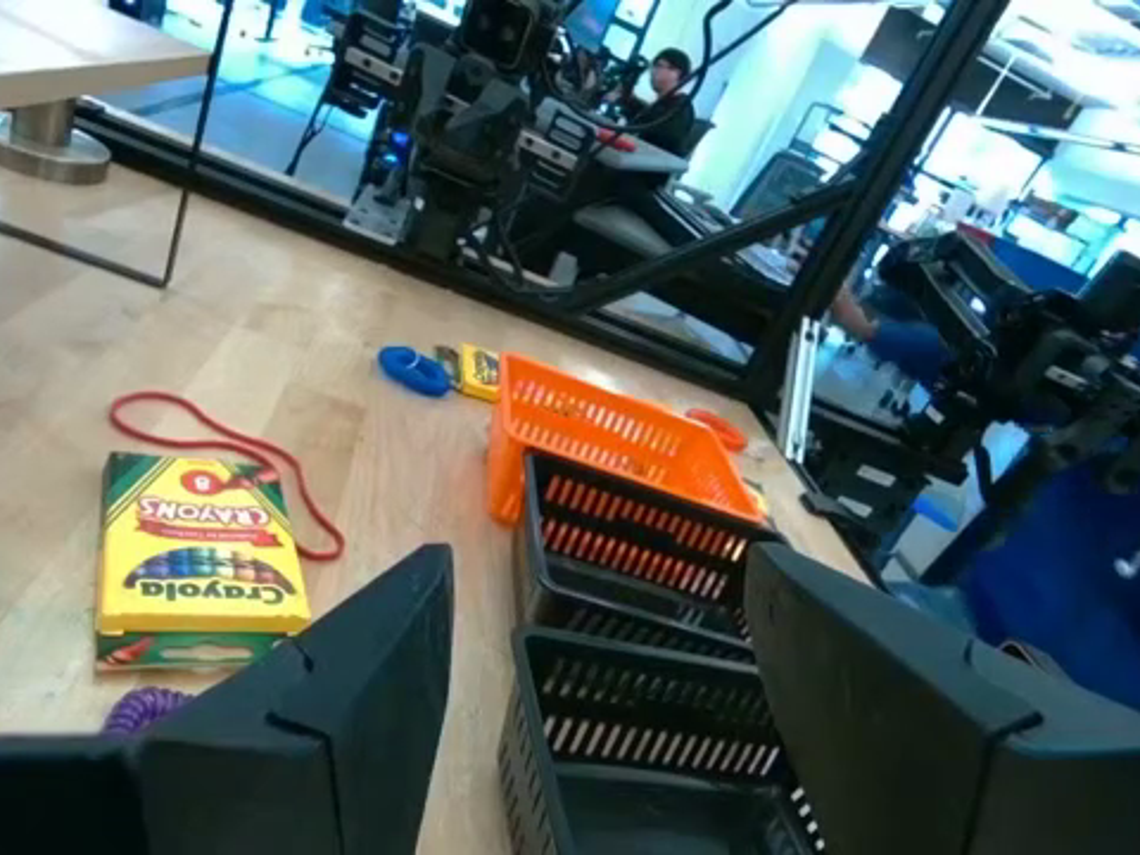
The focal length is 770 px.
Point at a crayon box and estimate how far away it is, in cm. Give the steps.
Pixel: (200, 578)
Edge pixels: (98, 561), (298, 561)
Size in the image = 298 − 98 = 200 px
True size ≈ 7.3 cm
Depth = focal length × true size / size in the image = 770 × 7.3 / 200 = 28.1 cm
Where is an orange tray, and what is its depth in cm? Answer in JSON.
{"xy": [564, 416], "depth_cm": 50.1}
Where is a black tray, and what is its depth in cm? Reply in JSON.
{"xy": [628, 554], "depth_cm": 41.3}
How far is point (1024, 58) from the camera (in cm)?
355.6
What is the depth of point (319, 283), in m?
0.611
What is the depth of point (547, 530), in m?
0.401
